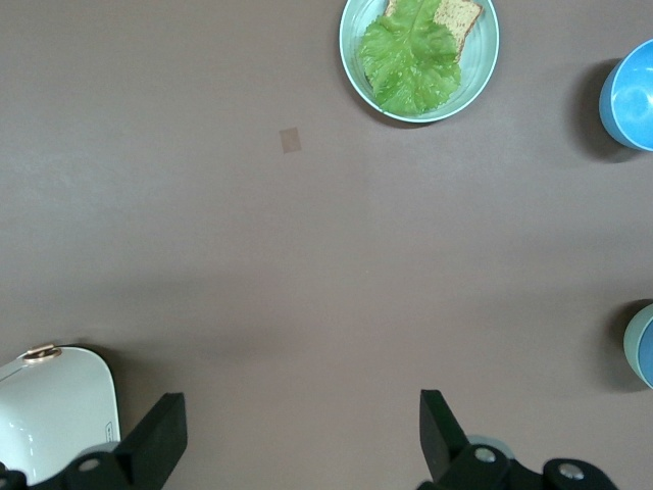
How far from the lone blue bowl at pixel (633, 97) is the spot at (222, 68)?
53.2 cm

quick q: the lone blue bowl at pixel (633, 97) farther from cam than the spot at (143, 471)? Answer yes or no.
Yes

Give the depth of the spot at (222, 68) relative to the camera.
50.2 cm

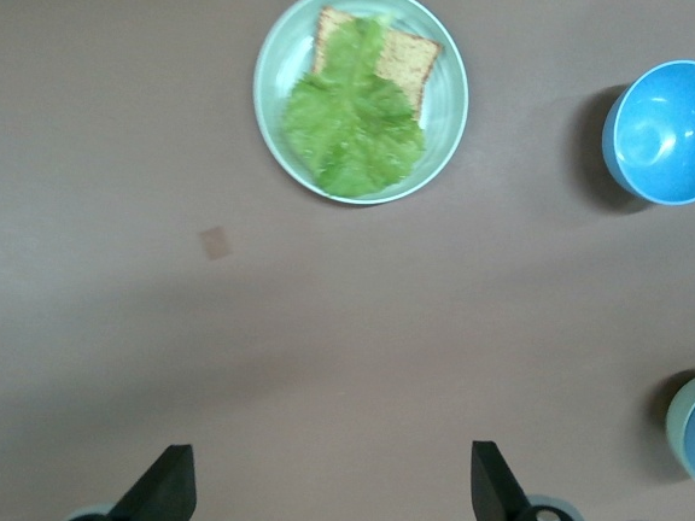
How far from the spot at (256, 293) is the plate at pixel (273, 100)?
18.7 cm

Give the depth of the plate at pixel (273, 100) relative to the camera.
44.3 cm

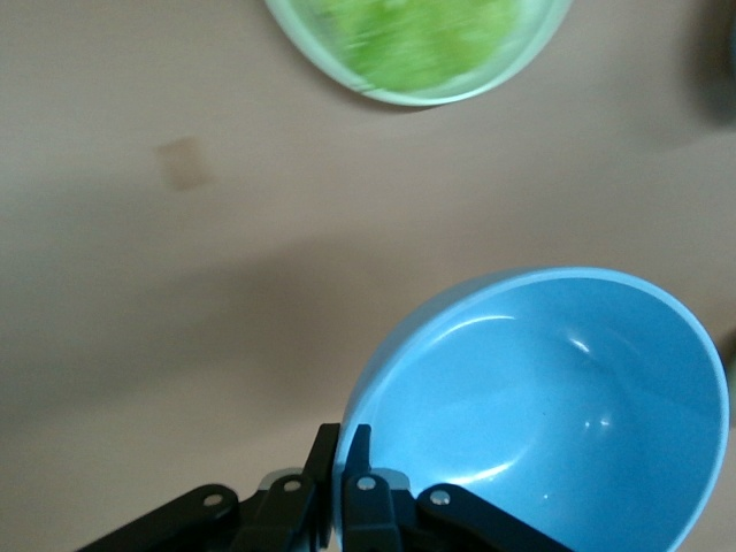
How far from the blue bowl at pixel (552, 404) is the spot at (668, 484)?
4.3 cm

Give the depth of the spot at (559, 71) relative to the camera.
31.5 cm

